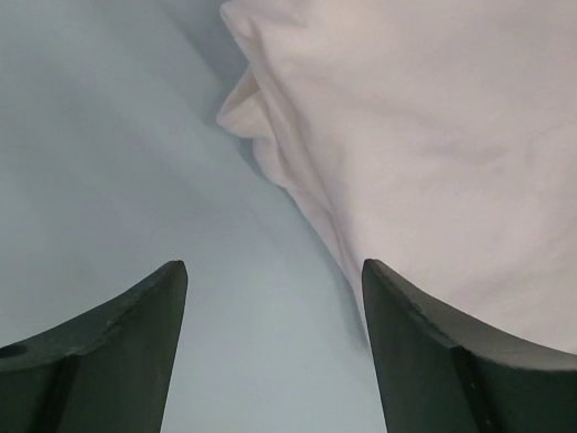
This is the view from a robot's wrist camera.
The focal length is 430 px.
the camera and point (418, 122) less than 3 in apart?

no

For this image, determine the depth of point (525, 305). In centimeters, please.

23.8 cm or so.

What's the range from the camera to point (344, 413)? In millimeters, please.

It's about 249 mm away.

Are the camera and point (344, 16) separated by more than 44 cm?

no

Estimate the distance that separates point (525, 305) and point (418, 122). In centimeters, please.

It comes to 12.1 cm.

